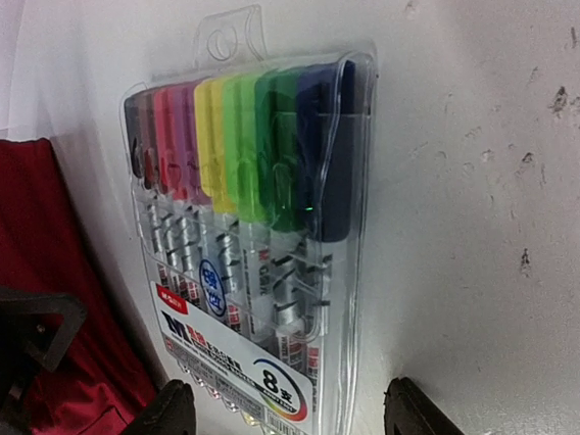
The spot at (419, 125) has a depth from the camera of 7.1 centimetres.
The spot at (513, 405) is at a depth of 6.9 centimetres.
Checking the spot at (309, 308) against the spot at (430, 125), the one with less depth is the spot at (430, 125).
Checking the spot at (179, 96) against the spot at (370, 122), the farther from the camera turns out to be the spot at (179, 96).
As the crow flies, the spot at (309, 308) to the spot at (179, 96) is 7.6 centimetres.
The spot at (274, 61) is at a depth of 9.2 centimetres.
